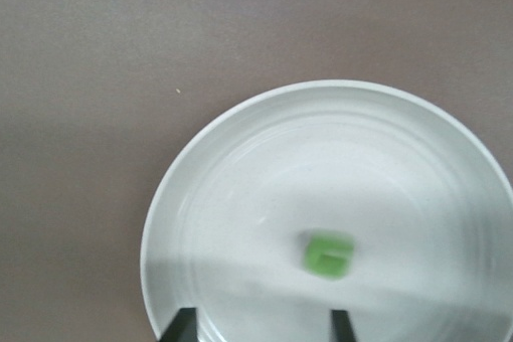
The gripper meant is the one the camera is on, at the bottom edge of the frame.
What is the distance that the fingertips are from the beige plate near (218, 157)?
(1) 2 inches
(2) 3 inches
2
